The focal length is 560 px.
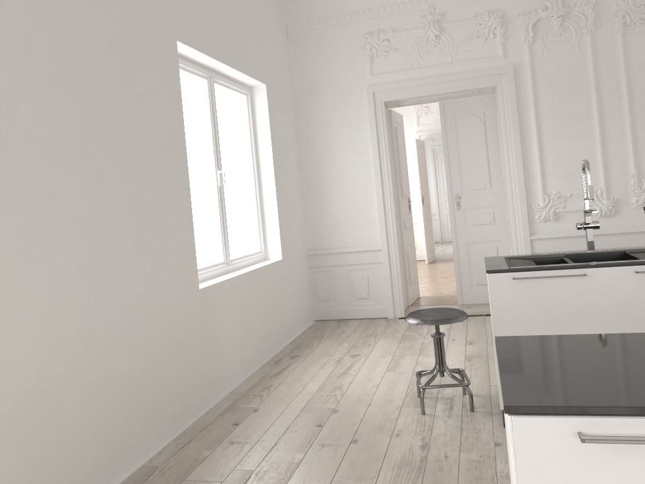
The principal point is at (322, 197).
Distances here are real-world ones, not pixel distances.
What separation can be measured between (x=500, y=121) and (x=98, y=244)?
172 inches

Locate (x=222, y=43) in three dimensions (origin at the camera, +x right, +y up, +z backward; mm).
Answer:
(-846, 1299, -4691)

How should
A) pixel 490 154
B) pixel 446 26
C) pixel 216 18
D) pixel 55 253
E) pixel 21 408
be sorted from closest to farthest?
pixel 21 408 < pixel 55 253 < pixel 216 18 < pixel 446 26 < pixel 490 154

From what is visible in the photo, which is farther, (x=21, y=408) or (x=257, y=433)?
(x=257, y=433)

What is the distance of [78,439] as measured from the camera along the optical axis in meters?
2.67

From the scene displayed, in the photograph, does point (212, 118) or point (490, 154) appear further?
point (490, 154)

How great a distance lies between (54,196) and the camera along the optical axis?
2.66m

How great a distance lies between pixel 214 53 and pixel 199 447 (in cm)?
293

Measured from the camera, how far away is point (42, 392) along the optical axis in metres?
2.48

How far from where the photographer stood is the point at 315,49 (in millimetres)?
6414

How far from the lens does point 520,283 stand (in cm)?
308

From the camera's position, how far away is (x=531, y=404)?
3.82ft

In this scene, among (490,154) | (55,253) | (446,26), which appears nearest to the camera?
(55,253)

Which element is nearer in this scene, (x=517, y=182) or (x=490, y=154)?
(x=517, y=182)

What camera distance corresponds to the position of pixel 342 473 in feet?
9.08

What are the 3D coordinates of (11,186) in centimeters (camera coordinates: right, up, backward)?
(-135, 5, -242)

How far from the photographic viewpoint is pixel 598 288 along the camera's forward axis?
298 cm

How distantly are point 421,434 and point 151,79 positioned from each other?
270 cm

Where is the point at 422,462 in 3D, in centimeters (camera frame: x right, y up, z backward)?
(50, -133, -281)

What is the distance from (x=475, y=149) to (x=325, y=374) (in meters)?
3.36

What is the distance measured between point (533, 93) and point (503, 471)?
13.6 feet

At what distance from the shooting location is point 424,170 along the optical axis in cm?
1100

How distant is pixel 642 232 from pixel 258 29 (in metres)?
4.32
